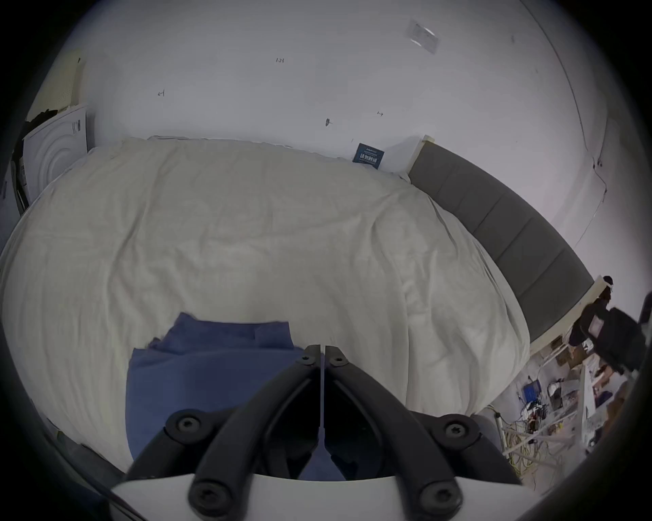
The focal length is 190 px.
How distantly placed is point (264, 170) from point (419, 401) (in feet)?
2.154

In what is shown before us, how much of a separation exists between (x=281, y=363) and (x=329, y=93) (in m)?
1.136

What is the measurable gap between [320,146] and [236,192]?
77.2 cm

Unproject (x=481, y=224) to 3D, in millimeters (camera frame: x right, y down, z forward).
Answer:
(619, -150, 602)

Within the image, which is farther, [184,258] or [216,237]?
[216,237]

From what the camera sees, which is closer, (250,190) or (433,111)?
(250,190)

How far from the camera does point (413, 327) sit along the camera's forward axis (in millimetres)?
288

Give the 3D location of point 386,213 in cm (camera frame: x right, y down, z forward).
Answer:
(18.0, -14.4, 54.6)

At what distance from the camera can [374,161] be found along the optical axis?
1079 mm

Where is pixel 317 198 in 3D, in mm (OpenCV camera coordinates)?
(-24, -164, 483)

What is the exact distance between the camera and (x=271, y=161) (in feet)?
1.988

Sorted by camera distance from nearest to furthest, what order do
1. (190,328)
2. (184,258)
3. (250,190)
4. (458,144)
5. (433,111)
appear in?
(190,328) < (184,258) < (250,190) < (433,111) < (458,144)

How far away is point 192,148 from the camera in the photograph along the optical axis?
54.7 centimetres

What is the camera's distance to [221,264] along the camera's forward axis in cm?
25.7

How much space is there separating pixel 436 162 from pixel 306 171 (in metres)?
0.732

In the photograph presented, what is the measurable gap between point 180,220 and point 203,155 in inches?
16.05

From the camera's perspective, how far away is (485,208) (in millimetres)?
585

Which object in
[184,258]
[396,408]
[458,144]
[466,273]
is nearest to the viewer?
[396,408]

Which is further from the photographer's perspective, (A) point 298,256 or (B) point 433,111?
(B) point 433,111

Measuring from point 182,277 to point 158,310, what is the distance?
58mm

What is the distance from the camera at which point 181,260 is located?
0.233 meters

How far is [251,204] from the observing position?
37.7 centimetres

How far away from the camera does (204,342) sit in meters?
0.175
